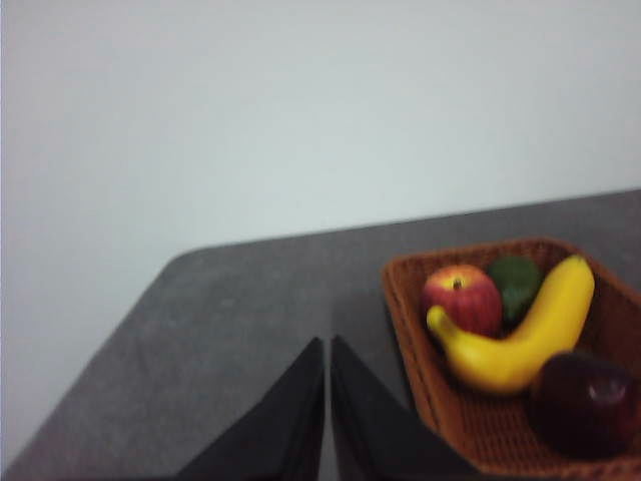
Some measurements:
Estimate, in the real 3D scene, the distance from the spot at (494, 417) to the green fruit at (517, 283). Use inches. I get 5.2 inches.
Straight-line distance, the red apple at (462, 300) to the brown wicker basket at (481, 421), in inches? I'd say 3.6 inches.
The dark maroon plum at (584, 402) and the red apple at (462, 300): which one is nearer to the camera? the dark maroon plum
Pick the farther one: the spot at (577, 46) or the yellow banana at (526, 326). That's the spot at (577, 46).
Under 20 inches from the camera, the brown wicker basket at (481, 421)? yes
